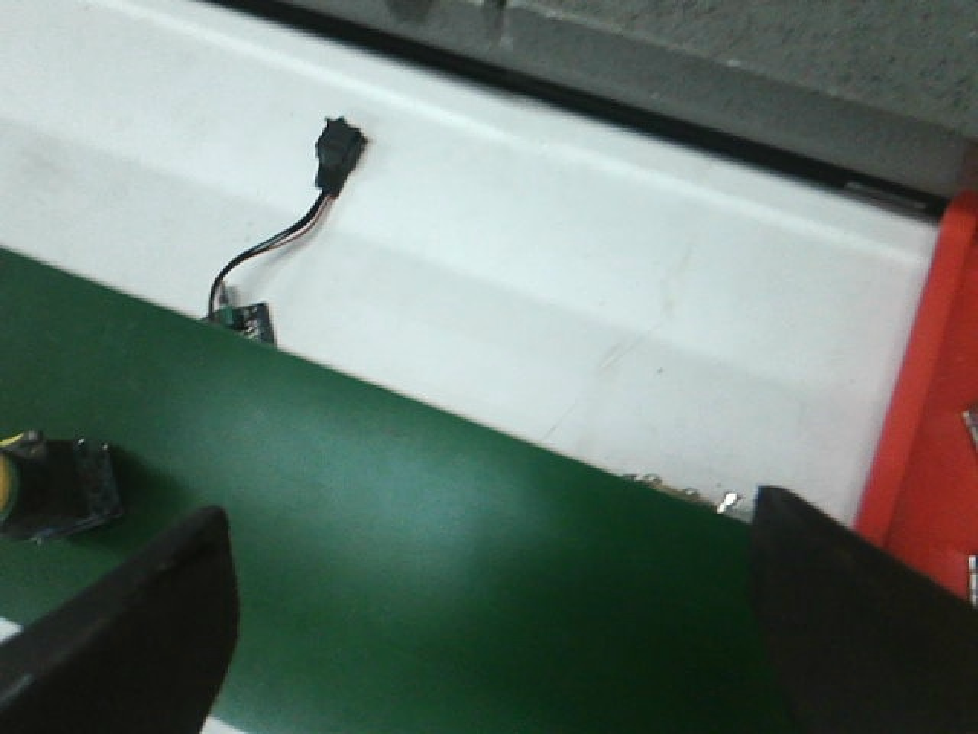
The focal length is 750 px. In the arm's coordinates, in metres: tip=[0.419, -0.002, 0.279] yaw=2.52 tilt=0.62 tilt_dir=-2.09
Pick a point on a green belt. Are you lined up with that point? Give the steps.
Green belt: at (459, 537)
Going straight down, the gripper lands at: (538, 548)
Offset right in the picture ≈ -0.032 m
Offset up in the picture ≈ 0.004 m
Picture right, in the arm's axes = (cos(yaw), sin(yaw)) = (cos(2.52), sin(2.52)) = (-0.813, 0.582)
Picture up, in the arm's axes = (-sin(yaw), cos(yaw)) = (-0.582, -0.813)
Move = offset right × picture right + offset up × picture up = -0.032 × (-0.813, 0.582) + 0.004 × (-0.582, -0.813) = (0.024, -0.022) m
New position = tip + move = (0.419, -0.002) + (0.024, -0.022) = (0.443, -0.024) m
Distance to move = √(0.024² + (-0.022)²) = 0.033 m
Lined up (within 0.02 m)? 0.033 ≥ 0.02, so no
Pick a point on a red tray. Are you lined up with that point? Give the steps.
Red tray: at (932, 398)
Going straight down, the gripper lands at: (538, 548)
Offset right in the picture ≈ 0.182 m
Offset up in the picture ≈ 0.063 m
Picture right, in the arm's axes = (cos(yaw), sin(yaw)) = (cos(2.52), sin(2.52)) = (-0.813, 0.582)
Picture up, in the arm's axes = (-sin(yaw), cos(yaw)) = (-0.582, -0.813)
Move = offset right × picture right + offset up × picture up = 0.182 × (-0.813, 0.582) + 0.063 × (-0.582, -0.813) = (-0.185, 0.055) m
New position = tip + move = (0.419, -0.002) + (-0.185, 0.055) = (0.234, 0.053) m
Distance to move = √((-0.185)² + 0.055²) = 0.193 m
Lined up (within 0.02 m)? 0.193 ≥ 0.02, so no
